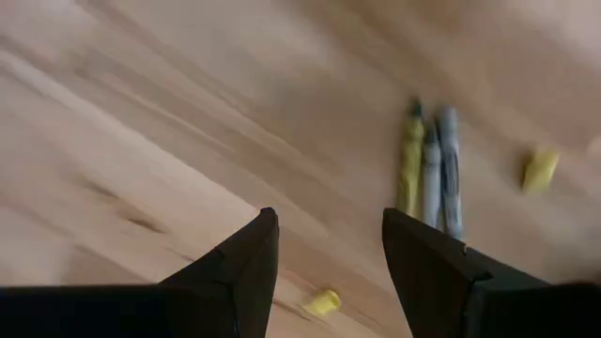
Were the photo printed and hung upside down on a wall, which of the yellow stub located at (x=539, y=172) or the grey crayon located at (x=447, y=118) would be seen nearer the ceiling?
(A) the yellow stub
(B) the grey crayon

A

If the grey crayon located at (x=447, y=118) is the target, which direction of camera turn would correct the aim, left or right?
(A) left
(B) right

B

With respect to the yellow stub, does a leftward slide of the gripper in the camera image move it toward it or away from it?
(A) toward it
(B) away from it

B

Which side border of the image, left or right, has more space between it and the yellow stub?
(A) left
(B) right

A

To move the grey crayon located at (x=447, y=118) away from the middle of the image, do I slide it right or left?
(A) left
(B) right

B

